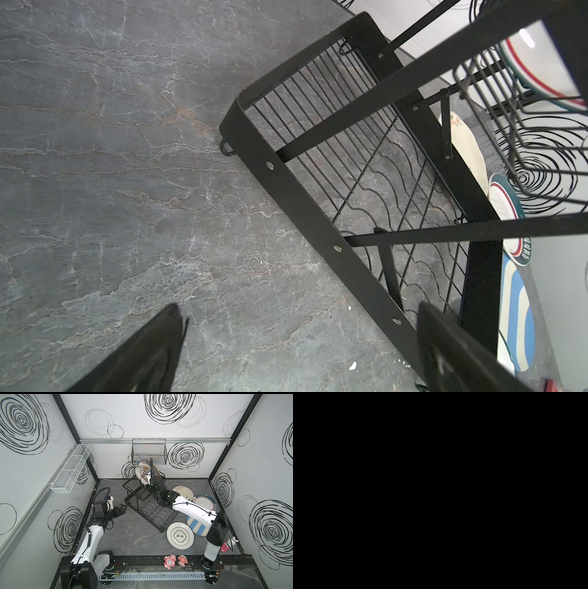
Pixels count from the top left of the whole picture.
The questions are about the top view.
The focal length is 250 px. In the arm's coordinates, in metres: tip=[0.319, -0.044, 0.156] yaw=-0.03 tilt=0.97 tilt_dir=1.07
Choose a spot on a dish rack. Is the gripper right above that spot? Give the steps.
Dish rack: at (302, 205)
Spot straight below the gripper: (200, 293)
Error right in the picture ≈ 0.066 m
Error up in the picture ≈ 0.067 m
Picture right, in the arm's axes = (cos(yaw), sin(yaw)) = (cos(-0.03), sin(-0.03)) = (1.000, -0.030)
Picture up, in the arm's axes = (-sin(yaw), cos(yaw)) = (0.030, 1.000)
Move = error right × picture right + error up × picture up = 0.066 × (1.000, -0.030) + 0.067 × (0.030, 1.000) = (0.068, 0.065) m
Target = tip + move = (0.319, -0.044) + (0.068, 0.065) = (0.387, 0.021) m
Length of the move = √(0.068² + 0.065²) = 0.094 m
Lined up (within 0.02 m)? 0.094 ≥ 0.02, so no
